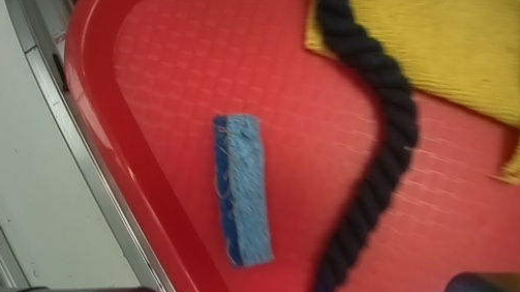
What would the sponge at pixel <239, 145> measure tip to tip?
2.5 in

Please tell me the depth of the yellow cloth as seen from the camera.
6.2 in

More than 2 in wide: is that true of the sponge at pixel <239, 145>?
no

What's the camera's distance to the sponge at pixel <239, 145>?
5.8 in

